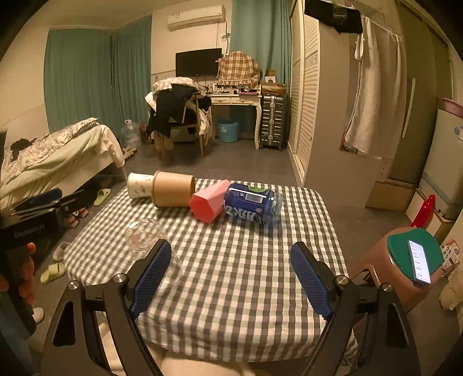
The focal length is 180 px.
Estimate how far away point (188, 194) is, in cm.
38.2
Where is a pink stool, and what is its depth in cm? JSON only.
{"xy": [376, 261], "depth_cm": 36.2}
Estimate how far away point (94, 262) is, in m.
0.26
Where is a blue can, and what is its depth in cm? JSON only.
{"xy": [253, 204], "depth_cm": 34.0}
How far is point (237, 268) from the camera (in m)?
0.28
